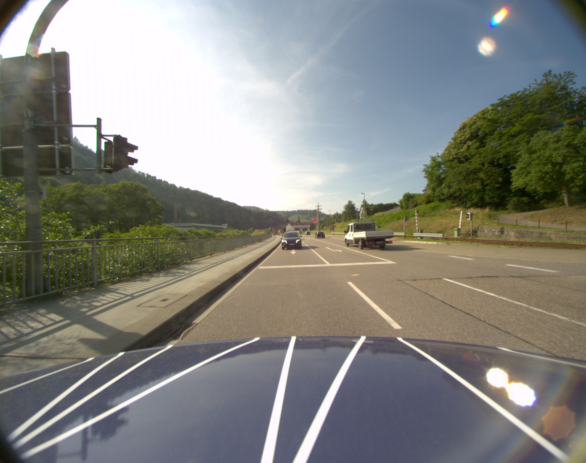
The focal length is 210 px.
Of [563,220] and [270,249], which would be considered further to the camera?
[563,220]

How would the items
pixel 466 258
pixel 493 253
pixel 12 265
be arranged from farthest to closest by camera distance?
pixel 493 253 > pixel 466 258 > pixel 12 265

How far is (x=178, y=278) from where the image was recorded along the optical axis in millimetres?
6949

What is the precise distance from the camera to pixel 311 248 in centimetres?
2052

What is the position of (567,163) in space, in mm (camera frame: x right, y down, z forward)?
(26092, -6674, 19622)

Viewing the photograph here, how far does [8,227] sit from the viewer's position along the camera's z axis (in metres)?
5.26

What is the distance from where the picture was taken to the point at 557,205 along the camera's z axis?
26.4 meters

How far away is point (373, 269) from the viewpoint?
8.43 metres

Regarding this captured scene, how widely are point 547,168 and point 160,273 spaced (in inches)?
1324

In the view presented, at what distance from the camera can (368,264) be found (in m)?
9.74

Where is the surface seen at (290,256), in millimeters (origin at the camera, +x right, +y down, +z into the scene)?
(-240, 1572, 14243)

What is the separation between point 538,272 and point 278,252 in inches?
573

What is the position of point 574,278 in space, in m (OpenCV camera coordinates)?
(8.15, 1.29, 5.97)

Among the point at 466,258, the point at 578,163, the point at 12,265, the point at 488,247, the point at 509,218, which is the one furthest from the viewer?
the point at 509,218

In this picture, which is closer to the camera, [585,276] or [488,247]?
[585,276]

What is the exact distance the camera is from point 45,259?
4.18 m

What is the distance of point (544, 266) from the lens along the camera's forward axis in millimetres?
7854

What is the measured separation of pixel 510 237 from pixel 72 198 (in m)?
98.6

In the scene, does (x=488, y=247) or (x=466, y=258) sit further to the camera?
(x=488, y=247)

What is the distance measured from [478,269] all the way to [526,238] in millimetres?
19617

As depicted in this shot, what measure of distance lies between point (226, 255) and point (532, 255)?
16855 millimetres

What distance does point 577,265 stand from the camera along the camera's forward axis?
24.6 feet

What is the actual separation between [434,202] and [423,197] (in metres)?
5.42
